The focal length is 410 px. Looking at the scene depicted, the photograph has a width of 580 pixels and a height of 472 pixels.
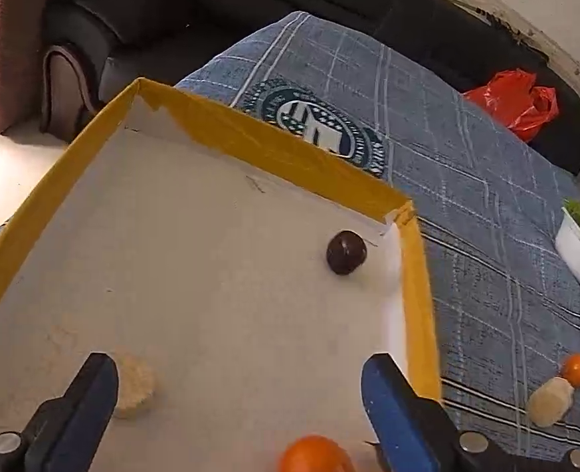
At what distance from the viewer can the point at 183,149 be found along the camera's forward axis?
0.285m

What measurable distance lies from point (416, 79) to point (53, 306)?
0.654m

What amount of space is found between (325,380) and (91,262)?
14.5 centimetres

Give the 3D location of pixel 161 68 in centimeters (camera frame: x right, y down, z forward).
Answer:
(-35.7, -48.5, 106.5)

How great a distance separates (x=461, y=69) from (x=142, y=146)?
1459 mm

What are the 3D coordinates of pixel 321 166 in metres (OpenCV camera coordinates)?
(0.024, -0.052, 0.303)

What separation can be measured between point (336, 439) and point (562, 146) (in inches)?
67.71

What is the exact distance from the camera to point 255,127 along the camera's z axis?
11.31 inches

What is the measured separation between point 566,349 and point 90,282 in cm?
44.2

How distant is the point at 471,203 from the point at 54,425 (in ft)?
1.510

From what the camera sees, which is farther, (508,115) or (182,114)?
(508,115)

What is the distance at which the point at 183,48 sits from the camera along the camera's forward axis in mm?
1193

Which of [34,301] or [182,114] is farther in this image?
[182,114]

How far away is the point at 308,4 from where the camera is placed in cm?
133.7

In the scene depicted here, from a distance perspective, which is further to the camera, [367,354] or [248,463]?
[367,354]

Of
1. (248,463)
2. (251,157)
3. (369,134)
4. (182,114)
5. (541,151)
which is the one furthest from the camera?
(541,151)

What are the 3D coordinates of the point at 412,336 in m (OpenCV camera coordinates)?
(0.079, 0.062, 0.245)

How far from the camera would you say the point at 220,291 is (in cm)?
22.7

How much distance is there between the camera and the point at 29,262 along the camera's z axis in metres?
0.175

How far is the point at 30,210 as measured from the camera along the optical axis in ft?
0.543

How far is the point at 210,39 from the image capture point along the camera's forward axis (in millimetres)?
1322

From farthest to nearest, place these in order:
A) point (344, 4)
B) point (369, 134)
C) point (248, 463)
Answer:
point (344, 4) → point (369, 134) → point (248, 463)

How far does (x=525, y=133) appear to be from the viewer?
3.346ft
